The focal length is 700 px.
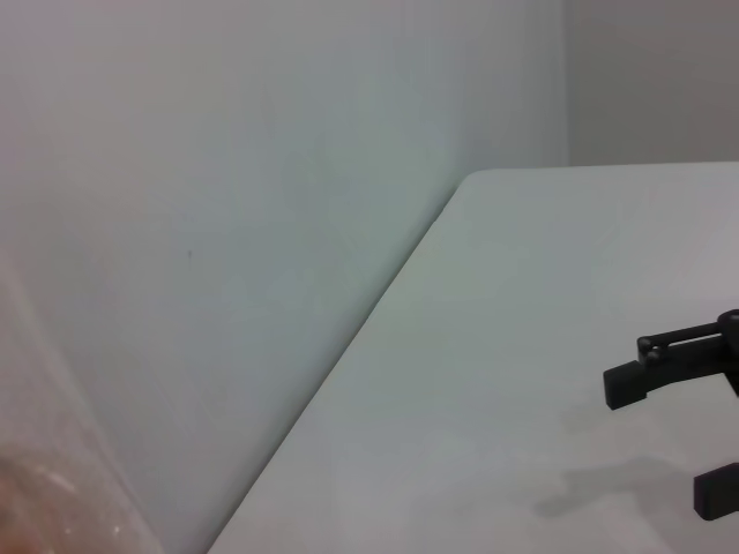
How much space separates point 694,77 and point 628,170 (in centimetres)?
40.8

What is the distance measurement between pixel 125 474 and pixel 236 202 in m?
0.172

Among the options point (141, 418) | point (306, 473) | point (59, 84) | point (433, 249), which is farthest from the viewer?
point (433, 249)

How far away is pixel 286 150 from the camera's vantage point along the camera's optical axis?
0.485 meters

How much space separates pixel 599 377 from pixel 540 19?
0.670 metres

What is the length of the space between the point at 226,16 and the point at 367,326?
10.65 inches

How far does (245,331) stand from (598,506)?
0.775 ft

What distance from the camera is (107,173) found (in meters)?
0.349

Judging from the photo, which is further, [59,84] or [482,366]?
[482,366]

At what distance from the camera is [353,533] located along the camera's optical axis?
1.352 ft

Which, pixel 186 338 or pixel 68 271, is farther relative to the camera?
pixel 186 338

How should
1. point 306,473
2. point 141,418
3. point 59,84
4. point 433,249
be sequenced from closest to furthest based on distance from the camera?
1. point 59,84
2. point 141,418
3. point 306,473
4. point 433,249

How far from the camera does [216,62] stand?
1.360ft

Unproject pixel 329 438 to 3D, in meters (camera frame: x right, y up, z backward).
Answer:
(-0.022, -0.109, -0.483)

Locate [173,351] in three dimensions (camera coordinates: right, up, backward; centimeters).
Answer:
(-10.7, -4.1, -40.1)

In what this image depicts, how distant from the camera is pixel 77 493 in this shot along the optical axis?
1.142 feet

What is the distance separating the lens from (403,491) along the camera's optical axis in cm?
43.1

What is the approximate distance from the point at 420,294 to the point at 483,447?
0.189m

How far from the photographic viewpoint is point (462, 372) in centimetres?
51.4

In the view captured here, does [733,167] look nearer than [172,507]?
No

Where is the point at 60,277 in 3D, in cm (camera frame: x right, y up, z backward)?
(-14.0, 0.1, -33.0)

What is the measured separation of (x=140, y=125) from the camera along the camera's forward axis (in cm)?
36.6

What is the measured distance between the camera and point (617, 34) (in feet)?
3.453
